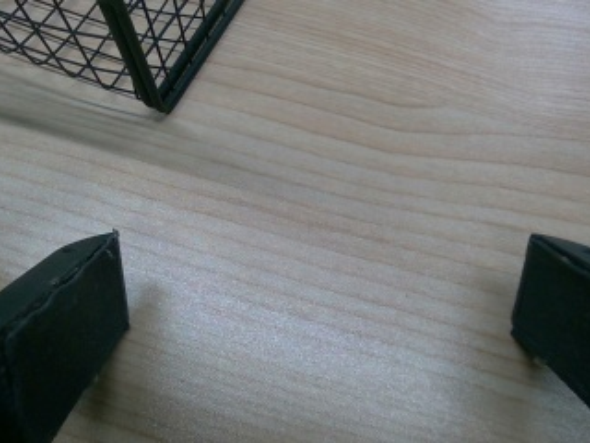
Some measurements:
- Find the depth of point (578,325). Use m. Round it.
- ~0.07 m
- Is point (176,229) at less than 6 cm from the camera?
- no
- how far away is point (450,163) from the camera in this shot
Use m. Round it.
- ~0.12 m
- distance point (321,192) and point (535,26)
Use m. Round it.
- ~0.10 m
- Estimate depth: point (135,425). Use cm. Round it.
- ~8 cm
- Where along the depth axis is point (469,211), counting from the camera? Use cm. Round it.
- ~11 cm
